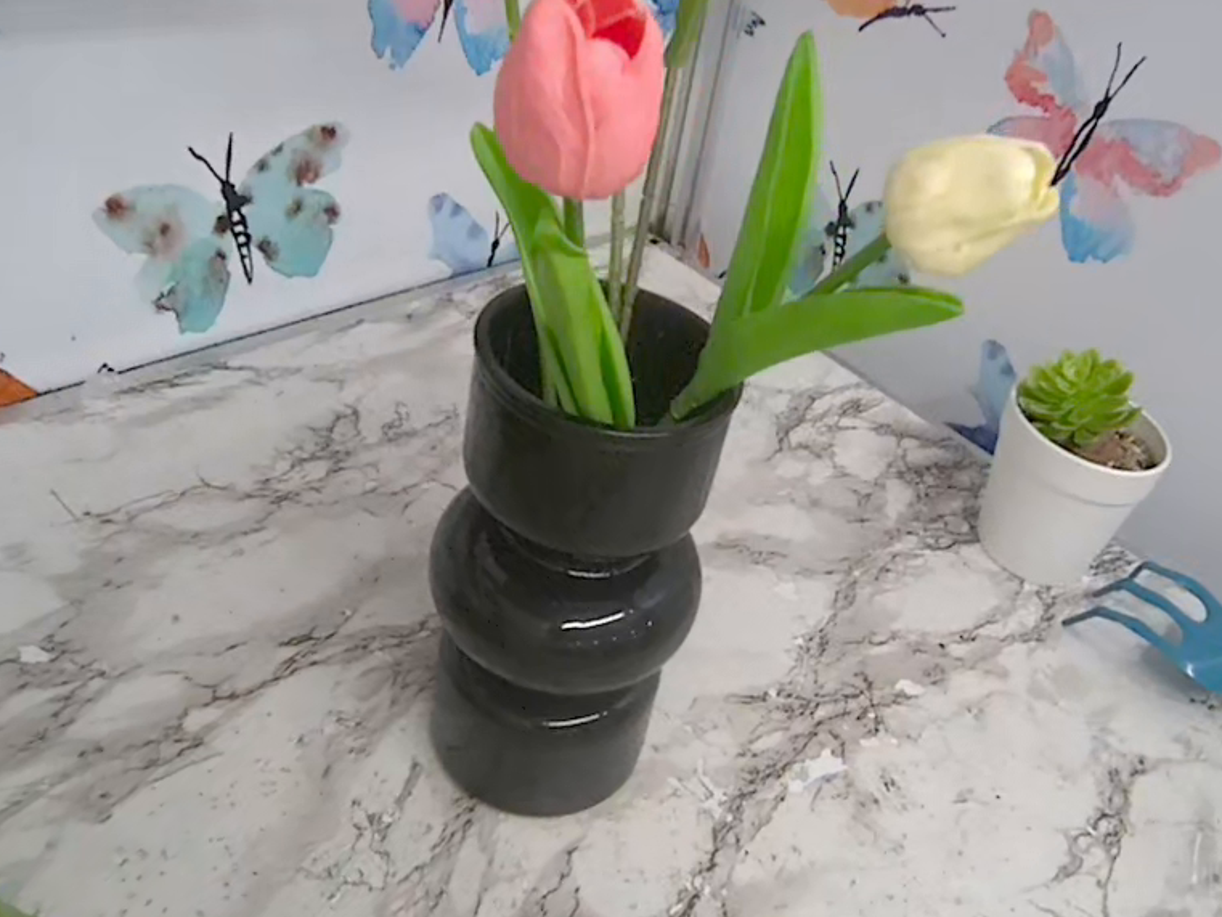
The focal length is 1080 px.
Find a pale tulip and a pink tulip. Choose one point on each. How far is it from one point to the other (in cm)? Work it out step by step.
Pale tulip: pixel (965, 203), depth ≈ 26.3 cm
Pink tulip: pixel (582, 84), depth ≈ 20.8 cm
Difference in the image plane ≈ 8.8 cm
Depth difference = 26.3 - 20.8 = 5.5 cm
Distance = √(difference in the image plane² + depth difference²) = √(8.8² + 5.5²) = 10.4 cm
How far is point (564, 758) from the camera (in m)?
0.42
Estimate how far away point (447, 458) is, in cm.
58.9
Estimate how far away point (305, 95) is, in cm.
61.8
